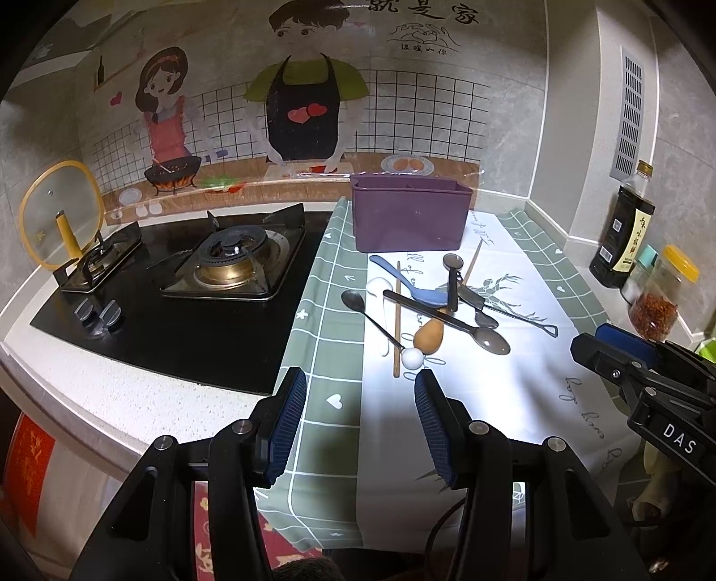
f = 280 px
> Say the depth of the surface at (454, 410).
8.5 centimetres from the camera.
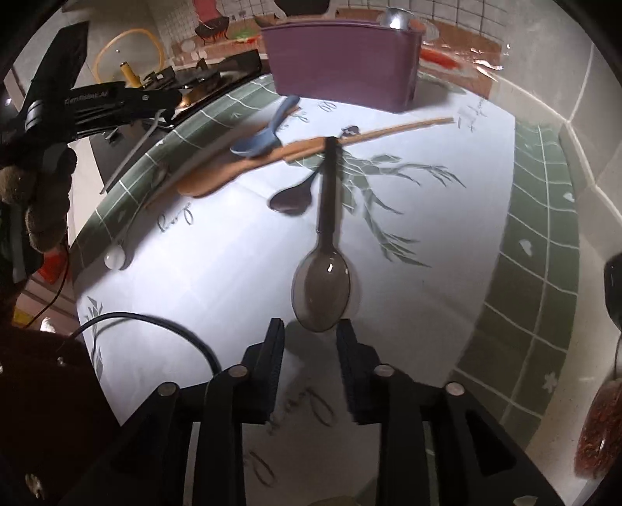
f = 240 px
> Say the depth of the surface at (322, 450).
9.8 centimetres from the camera.
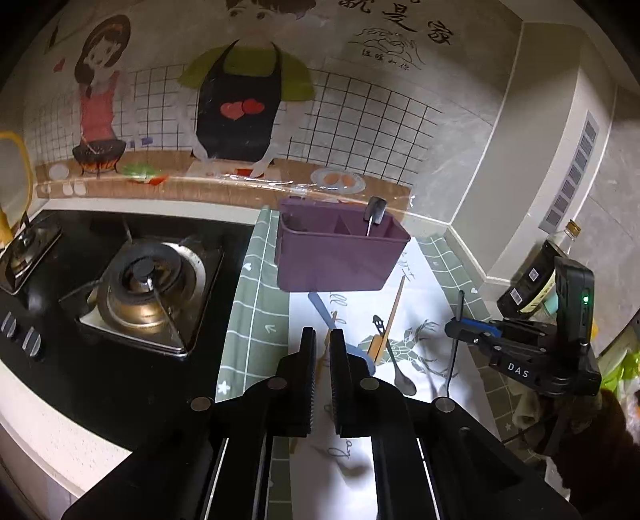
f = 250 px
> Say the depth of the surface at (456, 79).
32.8 centimetres from the camera.
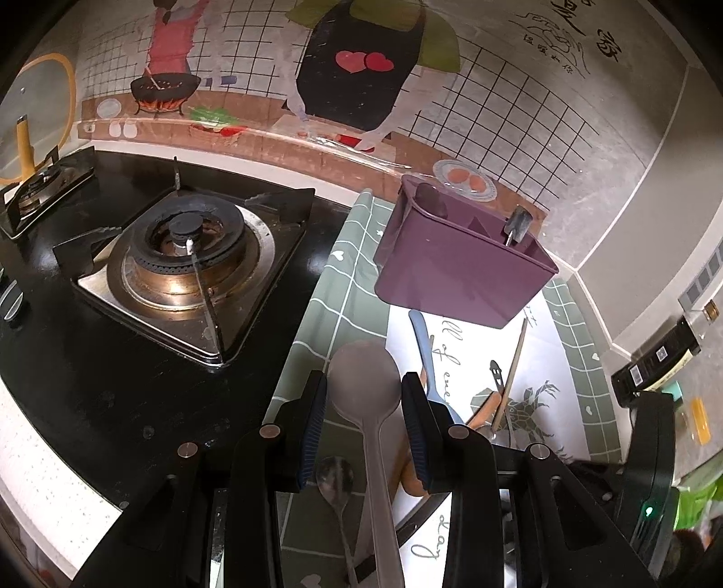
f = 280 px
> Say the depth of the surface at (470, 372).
26.1 centimetres from the camera.
